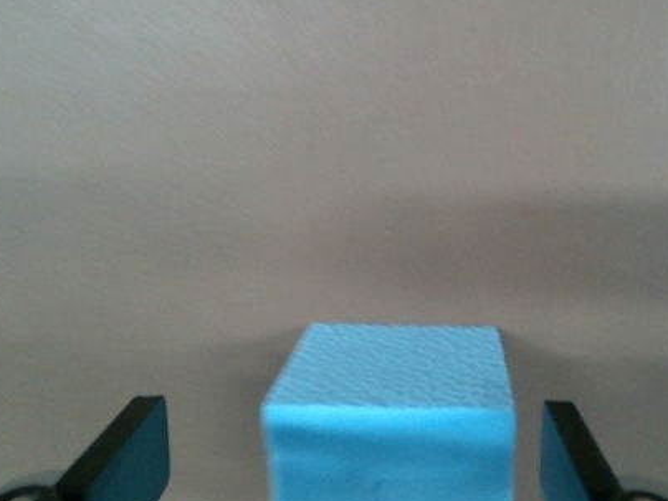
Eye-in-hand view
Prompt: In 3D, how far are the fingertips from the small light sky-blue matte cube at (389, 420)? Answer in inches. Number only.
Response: 0.7

